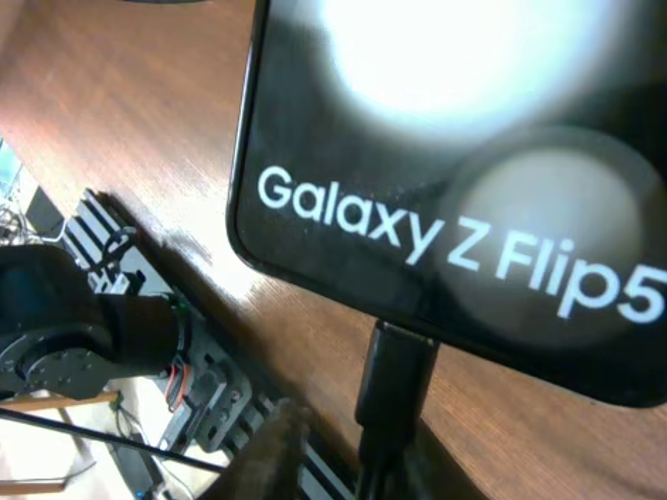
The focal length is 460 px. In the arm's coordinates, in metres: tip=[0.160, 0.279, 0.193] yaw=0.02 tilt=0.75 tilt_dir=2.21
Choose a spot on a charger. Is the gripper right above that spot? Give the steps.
Charger: pixel (394, 381)
Spot straight below the gripper: (514, 363)
Offset right in the image ≈ 0.017 m (as if seen from straight overhead; perspective puts the point's pixel left of the landing spot)
Offset up in the image ≈ 0.011 m (as if seen from straight overhead; perspective puts the point's pixel below the landing spot)
Image right, in the arm's axes = (cos(yaw), sin(yaw)) = (cos(0.02), sin(0.02)) = (1.000, 0.020)
Image up, in the arm's axes = (-sin(yaw), cos(yaw)) = (-0.020, 1.000)
Move = offset right × image right + offset up × image up = 0.017 × (1.000, 0.020) + 0.011 × (-0.020, 1.000) = (0.017, 0.011) m
Goal = tip + move = (0.160, 0.279) + (0.017, 0.011) = (0.177, 0.290) m
Distance to move = √(0.017² + 0.011²) = 0.02025 m
Lined up (within 0.02 m)? 0.02025 ≥ 0.02, so no
